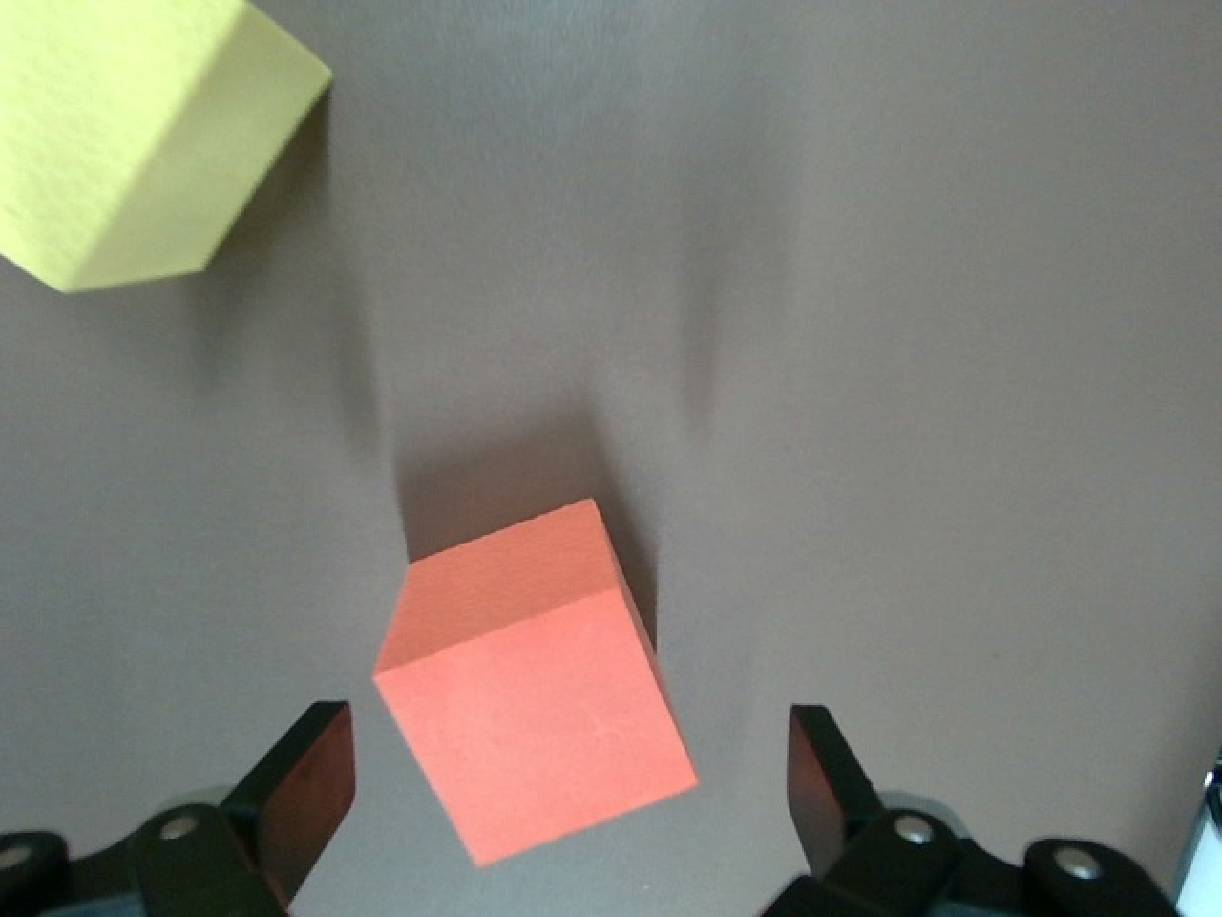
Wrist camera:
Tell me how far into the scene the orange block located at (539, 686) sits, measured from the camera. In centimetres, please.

17.2 cm

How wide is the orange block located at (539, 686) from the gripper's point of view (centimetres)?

6.2 cm

